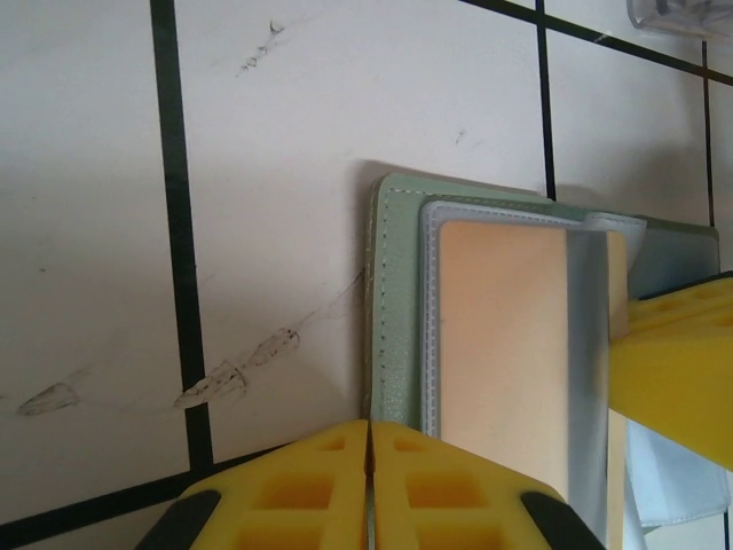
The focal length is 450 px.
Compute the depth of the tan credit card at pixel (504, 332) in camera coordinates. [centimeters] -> It's 10.2 centimeters away.
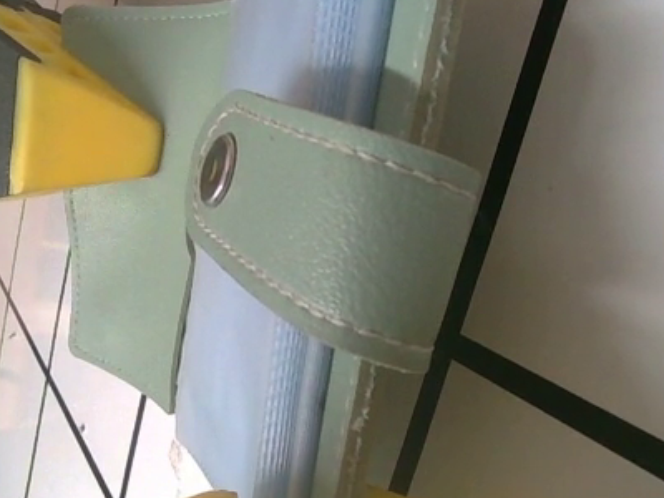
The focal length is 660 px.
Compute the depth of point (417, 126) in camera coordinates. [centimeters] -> It's 7.3 centimeters away.
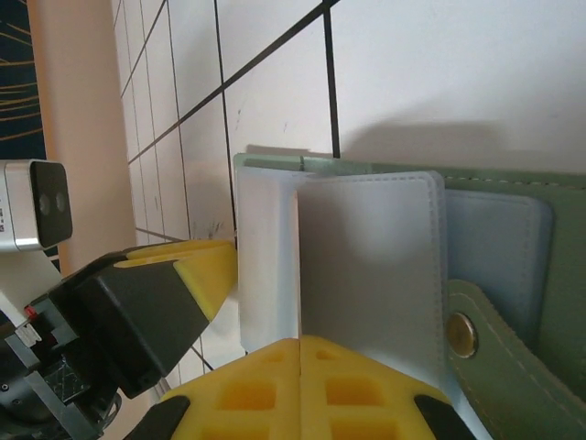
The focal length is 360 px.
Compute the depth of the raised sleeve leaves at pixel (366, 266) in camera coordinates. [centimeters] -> It's 10.0 centimeters away.
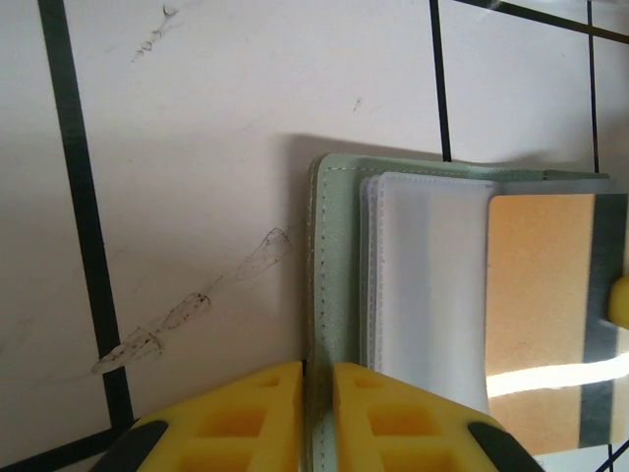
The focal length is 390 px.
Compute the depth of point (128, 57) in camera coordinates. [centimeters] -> It's 7.4 centimeters away.
